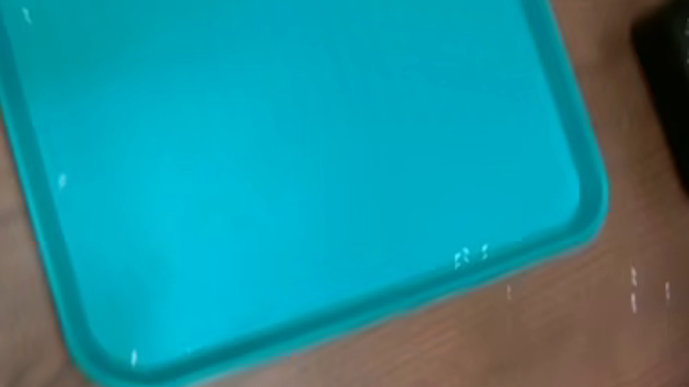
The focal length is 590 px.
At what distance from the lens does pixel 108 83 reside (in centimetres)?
36.2

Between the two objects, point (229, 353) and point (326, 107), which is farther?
point (326, 107)

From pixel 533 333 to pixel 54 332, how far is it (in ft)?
1.10

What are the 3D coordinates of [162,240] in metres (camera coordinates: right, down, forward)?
(-0.114, 0.029, 0.357)

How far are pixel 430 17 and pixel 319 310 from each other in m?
0.24

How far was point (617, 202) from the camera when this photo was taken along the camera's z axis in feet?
1.65

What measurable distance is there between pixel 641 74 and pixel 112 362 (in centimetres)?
49.0

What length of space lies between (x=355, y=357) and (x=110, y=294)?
165mm

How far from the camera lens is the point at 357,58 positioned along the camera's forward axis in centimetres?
43.2

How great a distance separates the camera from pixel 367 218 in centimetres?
41.2

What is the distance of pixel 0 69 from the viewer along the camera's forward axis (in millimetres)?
327

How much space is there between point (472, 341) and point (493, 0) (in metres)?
0.27

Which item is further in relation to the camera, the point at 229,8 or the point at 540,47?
the point at 540,47

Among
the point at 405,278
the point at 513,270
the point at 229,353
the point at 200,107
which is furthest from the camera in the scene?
the point at 513,270

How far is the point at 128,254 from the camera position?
1.141ft

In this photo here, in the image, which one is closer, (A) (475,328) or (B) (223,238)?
(B) (223,238)

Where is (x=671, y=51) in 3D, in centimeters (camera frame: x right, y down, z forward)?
(26.8, -11.6, 51.0)

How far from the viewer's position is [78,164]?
0.35m

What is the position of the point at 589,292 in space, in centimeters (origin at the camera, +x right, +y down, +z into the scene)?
(19.1, 7.8, 47.4)

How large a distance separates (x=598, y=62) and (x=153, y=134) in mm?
377

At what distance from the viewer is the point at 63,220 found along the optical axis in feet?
1.11

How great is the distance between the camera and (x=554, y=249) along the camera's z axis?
0.45 metres

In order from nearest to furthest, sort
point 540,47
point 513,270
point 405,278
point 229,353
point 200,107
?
point 229,353 < point 200,107 < point 405,278 < point 513,270 < point 540,47
